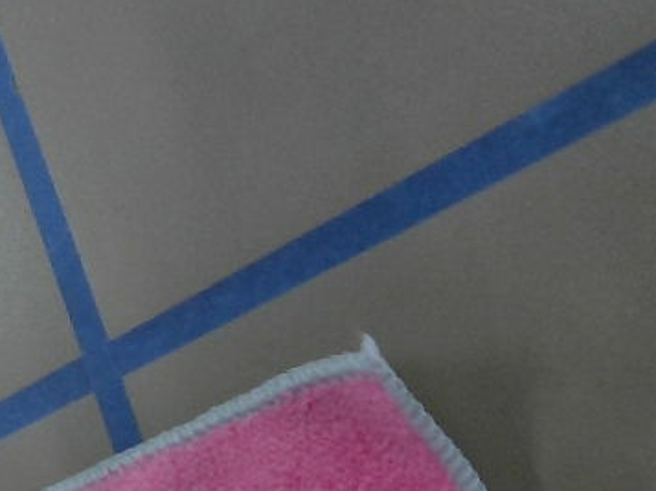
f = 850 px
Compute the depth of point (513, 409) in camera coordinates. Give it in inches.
Looks like 6.9 in.
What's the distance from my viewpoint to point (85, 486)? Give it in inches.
The camera is 8.6 in from point (85, 486).
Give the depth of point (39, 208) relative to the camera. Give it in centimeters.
About 23.2 cm.
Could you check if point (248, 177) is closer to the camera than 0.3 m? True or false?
true
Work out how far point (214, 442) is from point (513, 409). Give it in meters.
About 0.071 m.
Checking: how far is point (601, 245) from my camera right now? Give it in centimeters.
16.8 cm, roughly.
